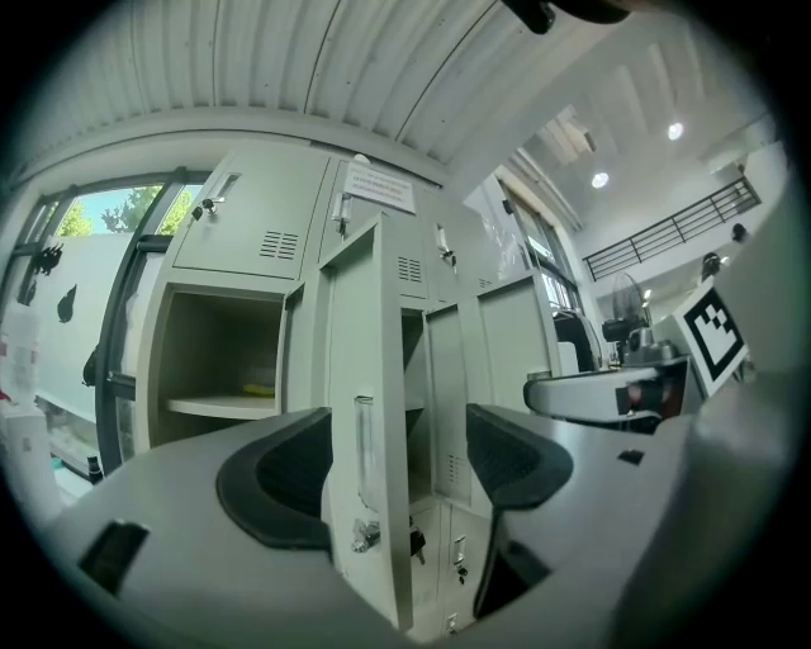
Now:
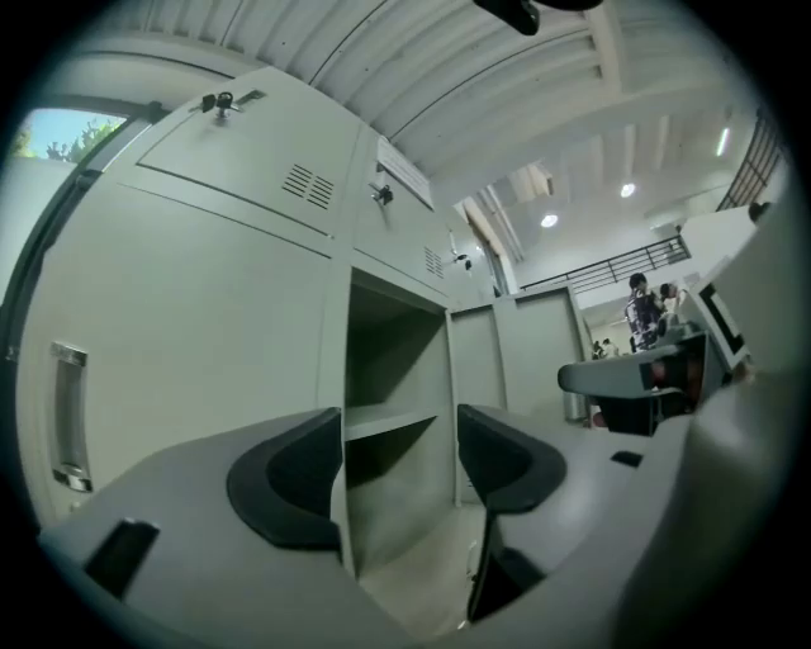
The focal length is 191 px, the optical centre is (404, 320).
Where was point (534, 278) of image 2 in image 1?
[596, 247]
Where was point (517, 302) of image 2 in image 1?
[480, 299]
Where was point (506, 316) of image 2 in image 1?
[469, 315]
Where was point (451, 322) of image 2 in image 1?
[427, 324]
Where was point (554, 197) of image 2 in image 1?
[598, 152]
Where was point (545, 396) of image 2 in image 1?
[507, 402]
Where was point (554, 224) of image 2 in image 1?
[606, 184]
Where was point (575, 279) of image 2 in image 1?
[640, 243]
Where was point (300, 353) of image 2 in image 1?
[277, 362]
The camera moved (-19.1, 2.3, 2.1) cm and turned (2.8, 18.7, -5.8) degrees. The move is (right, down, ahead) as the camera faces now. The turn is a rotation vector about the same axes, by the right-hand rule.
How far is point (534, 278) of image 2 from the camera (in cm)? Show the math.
In image 1: (596, 247)
Lens distortion: too large to triangulate
Depth ≈ 558.5 cm
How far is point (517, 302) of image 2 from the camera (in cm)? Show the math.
In image 1: (480, 299)
Lens distortion: too large to triangulate
Depth ≈ 34.1 cm
